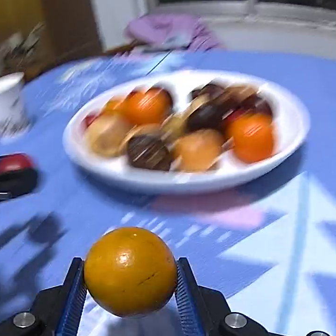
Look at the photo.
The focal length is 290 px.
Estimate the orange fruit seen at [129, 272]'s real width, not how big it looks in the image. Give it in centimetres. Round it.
4 centimetres
